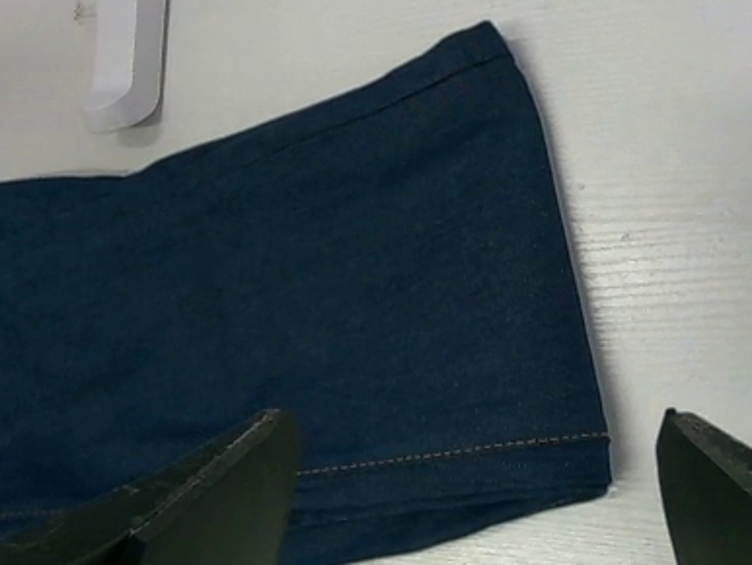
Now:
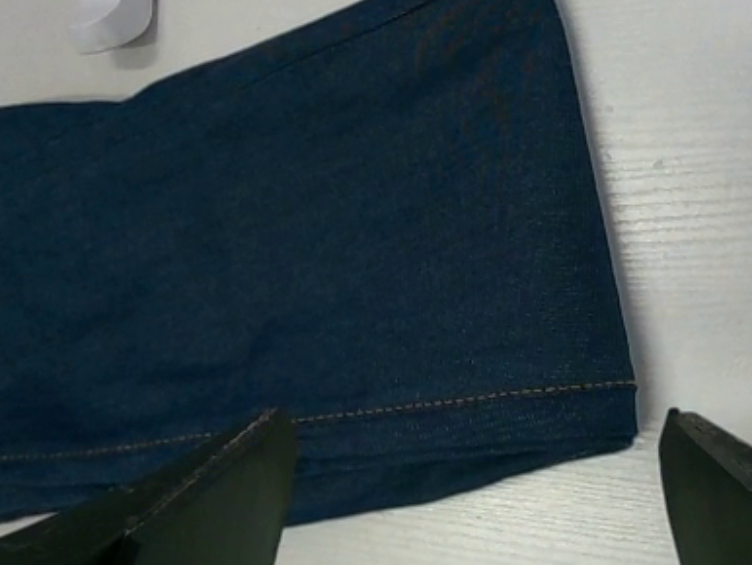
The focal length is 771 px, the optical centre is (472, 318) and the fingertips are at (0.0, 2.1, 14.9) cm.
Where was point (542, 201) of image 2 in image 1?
[522, 270]
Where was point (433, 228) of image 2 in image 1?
[422, 294]
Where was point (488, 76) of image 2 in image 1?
[471, 158]
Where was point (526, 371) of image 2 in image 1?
[509, 425]
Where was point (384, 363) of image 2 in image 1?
[376, 419]
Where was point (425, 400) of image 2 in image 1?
[415, 453]
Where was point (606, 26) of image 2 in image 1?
[577, 114]
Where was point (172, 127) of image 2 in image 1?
[177, 201]
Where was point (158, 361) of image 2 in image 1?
[157, 419]
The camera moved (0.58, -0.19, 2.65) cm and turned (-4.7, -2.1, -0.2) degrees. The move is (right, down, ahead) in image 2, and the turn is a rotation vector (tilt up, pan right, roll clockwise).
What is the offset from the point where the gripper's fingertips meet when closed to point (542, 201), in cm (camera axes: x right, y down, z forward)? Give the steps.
In image 1: (522, 270)
Lens distortion: small
Corrected for the turn = (522, 270) rotated by (4.7, 2.1, 0.2) degrees = (551, 206)
Shift in x = 551 - 542 = 9 px, too small to triangulate
Depth by eye ≈ 29.1 cm
Right of the camera = (x - centre x) × depth / focal length = (542 - 472) × 29.1 / 771 = 2.6 cm
Down from the camera = (y - centre y) × depth / focal length = (201 - 318) × 29.1 / 771 = -4.4 cm
Offset = (right, down, depth) - fingertips = (2.6, -4.4, 29.1) - (0.0, 2.1, 14.9) = (2.6, -6.5, 14.2) cm
Between the fingers? no
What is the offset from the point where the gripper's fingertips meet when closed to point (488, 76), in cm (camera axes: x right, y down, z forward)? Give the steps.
In image 1: (471, 158)
Lens distortion: small
Corrected for the turn = (471, 158) rotated by (4.7, 2.1, 0.2) degrees = (500, 91)
Shift in y = 91 - 76 = 15 px
Pixels from centre = 91 - 318 = -227 px
Depth = (focal length × move down - pixels from centre × move ahead) / shift = (771 × (-0.19) - (-227) × 2.65) / 15 = (-146.49 - (-601.55)) / 15 = 455.06 / 15 = 30.3 cm
Right of the camera = (x - centre x) × depth / focal length = (488 - 472) × 30.3 / 771 = 0.6 cm
Down from the camera = (y - centre y) × depth / focal length = (76 - 318) × 30.3 / 771 = -9.5 cm
Offset = (right, down, depth) - fingertips = (0.6, -9.5, 30.3) - (0.0, 2.1, 14.9) = (0.6, -11.6, 15.4) cm
Between the fingers? no
